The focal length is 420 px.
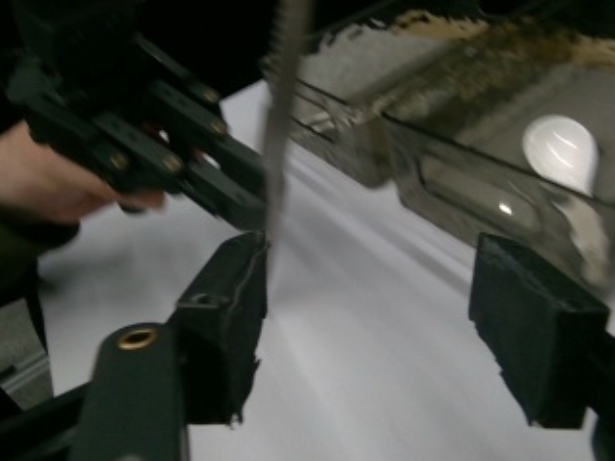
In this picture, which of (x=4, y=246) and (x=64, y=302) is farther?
(x=64, y=302)

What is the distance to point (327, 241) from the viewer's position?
303 millimetres

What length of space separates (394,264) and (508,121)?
0.178 metres

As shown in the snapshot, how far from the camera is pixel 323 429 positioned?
0.208m

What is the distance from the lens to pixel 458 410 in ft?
0.638

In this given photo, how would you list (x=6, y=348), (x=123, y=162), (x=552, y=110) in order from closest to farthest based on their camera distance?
1. (x=123, y=162)
2. (x=552, y=110)
3. (x=6, y=348)

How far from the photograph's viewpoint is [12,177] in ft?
0.834

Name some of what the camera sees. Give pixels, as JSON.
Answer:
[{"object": "knife", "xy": [277, 116]}]

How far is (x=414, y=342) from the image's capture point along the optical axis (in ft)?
0.740

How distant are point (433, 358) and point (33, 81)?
0.236 m

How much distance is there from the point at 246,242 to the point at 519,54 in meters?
0.335

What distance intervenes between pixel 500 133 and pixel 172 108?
26.0cm

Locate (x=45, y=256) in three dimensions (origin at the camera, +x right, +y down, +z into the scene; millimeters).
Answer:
(-243, 24, 398)

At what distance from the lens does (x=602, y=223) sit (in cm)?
16.9

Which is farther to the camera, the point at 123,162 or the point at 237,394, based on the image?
the point at 123,162

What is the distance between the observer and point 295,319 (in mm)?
261

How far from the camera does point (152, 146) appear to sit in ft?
0.639

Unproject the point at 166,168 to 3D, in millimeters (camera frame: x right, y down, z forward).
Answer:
(-62, -28, 187)
